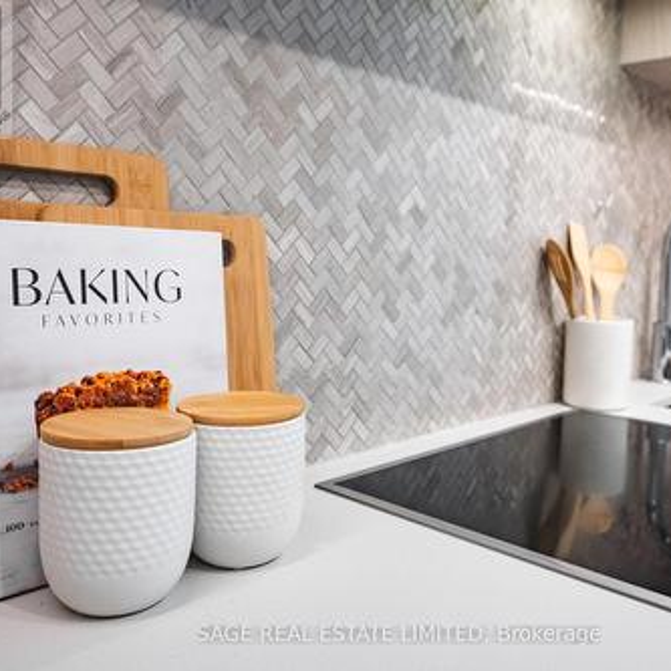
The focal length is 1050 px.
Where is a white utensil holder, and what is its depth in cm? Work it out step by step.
Location: (597, 363)
Opposite edges: (597, 410), (599, 321)
Span in the image = sqrt((599 - 597)**2 + (410 - 321)**2) = 89 px
True span ~ 12.4 cm
Depth = focal length * true span / span in the image = 1050 * 12.4 / 89 = 146.3 cm
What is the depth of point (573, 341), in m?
1.491
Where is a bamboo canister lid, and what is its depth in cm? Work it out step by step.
Location: (115, 428)
Opposite edges: (41, 432), (192, 426)
Span in the image = sqrt((192 - 41)**2 + (432 - 426)**2) = 151 px
True span ~ 10.7 cm
Depth = focal length * true span / span in the image = 1050 * 10.7 / 151 = 74.4 cm
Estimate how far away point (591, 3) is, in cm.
153.2
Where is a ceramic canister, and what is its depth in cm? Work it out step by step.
Location: (115, 506)
Opposite edges: (105, 615), (125, 408)
Span in the image = sqrt((125 - 105)**2 + (615 - 408)**2) = 208 px
True span ~ 14.4 cm
Depth = focal length * true span / span in the image = 1050 * 14.4 / 208 = 72.7 cm
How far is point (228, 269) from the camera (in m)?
0.954
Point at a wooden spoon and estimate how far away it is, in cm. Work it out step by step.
Location: (581, 264)
Opposite edges: (575, 224), (593, 319)
Span in the image = sqrt((593 - 575)**2 + (319 - 224)**2) = 97 px
True span ~ 13.7 cm
Depth = focal length * true span / span in the image = 1050 * 13.7 / 97 = 148.3 cm
